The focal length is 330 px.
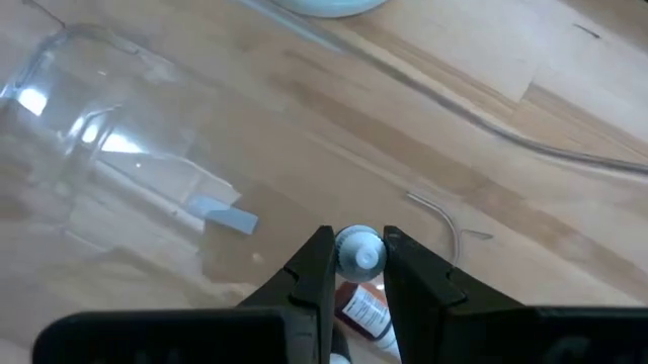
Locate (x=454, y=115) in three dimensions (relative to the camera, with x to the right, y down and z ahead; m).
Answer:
(0.062, -0.034, 0.165)

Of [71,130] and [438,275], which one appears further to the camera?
[71,130]

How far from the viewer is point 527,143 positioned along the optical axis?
0.167 metres

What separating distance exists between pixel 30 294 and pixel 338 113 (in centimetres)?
16.8

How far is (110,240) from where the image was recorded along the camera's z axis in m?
0.154

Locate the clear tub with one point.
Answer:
(70, 131)

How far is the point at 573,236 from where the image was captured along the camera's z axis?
0.168 meters

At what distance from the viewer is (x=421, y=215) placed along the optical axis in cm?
16.3

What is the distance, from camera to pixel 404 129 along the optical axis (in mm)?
163

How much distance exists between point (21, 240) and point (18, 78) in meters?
0.076

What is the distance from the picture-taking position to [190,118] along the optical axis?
0.516 feet

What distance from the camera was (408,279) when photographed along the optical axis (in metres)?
0.075

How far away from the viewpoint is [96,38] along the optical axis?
15.5cm

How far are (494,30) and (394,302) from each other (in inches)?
5.96

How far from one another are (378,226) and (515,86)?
0.331 ft

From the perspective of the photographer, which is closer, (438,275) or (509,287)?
(438,275)

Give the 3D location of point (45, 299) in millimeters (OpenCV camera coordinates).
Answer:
(-133, 54, 152)
